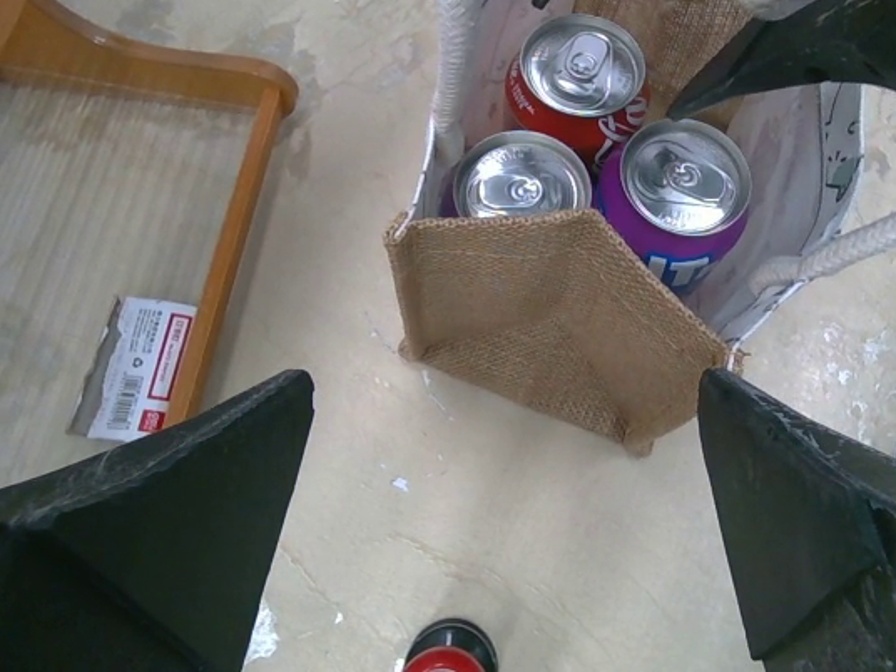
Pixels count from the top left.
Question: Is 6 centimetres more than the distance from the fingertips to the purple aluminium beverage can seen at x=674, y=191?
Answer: no

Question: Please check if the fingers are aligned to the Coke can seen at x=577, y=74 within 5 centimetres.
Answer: yes

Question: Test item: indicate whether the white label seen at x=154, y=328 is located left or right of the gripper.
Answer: left

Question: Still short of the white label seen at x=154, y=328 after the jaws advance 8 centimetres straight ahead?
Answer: yes

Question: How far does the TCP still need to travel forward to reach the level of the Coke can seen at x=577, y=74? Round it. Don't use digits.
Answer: seventeen centimetres

